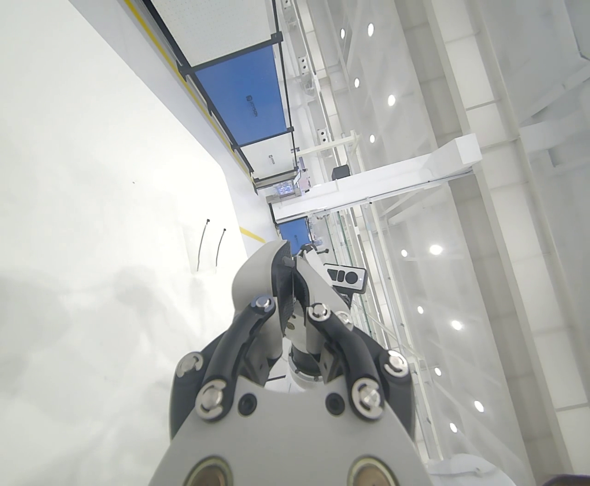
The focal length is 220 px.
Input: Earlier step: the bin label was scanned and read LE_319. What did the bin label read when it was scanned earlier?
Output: LE_319
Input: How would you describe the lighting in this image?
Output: Bright, with washed-out white areas
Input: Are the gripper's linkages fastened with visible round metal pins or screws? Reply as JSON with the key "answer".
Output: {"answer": "yes"}
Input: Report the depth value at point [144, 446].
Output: 0.21 m
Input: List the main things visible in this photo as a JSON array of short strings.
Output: ["robot gripper", "white surface", "two thin black strips", "blue panels", "ceiling lights", "white overhead beam", "camera-like device"]
